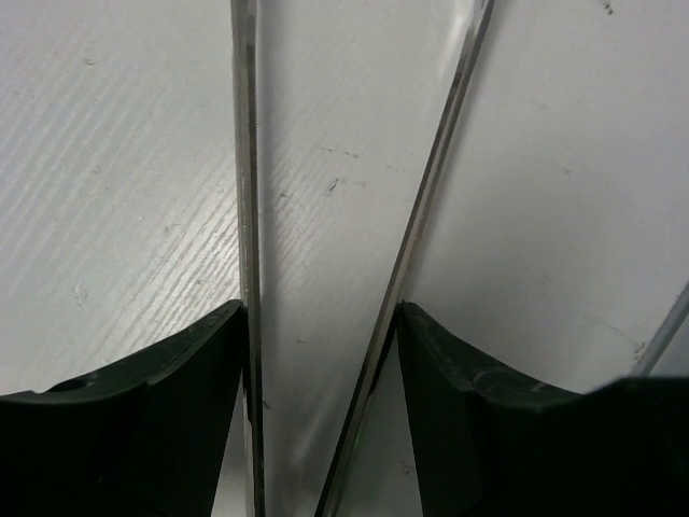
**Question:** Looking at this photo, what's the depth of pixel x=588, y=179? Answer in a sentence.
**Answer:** The distance between the lens and pixel x=588, y=179 is 6.1 in.

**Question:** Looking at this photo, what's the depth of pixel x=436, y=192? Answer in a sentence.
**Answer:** The distance between the lens and pixel x=436, y=192 is 6.1 in.

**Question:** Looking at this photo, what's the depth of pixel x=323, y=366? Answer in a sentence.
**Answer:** The distance between the lens and pixel x=323, y=366 is 5.9 in.

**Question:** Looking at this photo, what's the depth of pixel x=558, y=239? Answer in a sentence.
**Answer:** The distance between the lens and pixel x=558, y=239 is 6.1 in.

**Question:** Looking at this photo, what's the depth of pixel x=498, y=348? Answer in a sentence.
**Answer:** The distance between the lens and pixel x=498, y=348 is 6.0 in.

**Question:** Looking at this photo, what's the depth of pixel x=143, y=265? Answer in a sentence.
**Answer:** The distance between the lens and pixel x=143, y=265 is 5.9 in.

